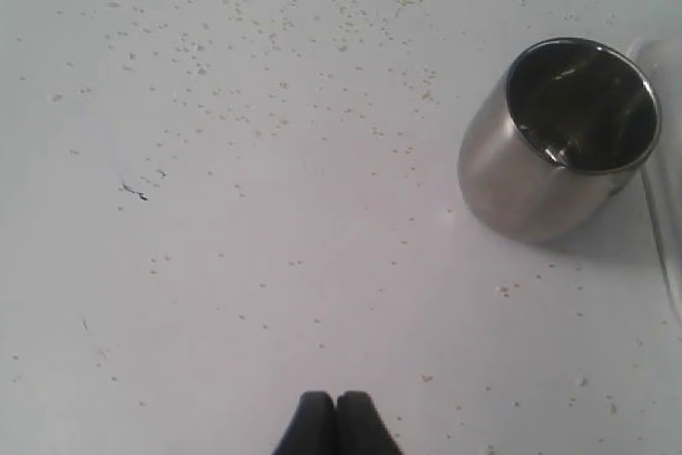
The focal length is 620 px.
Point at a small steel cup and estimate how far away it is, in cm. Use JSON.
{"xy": [568, 125], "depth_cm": 29.5}
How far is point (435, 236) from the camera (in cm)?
30.8
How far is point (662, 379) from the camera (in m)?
0.290
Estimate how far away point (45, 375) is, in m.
0.264
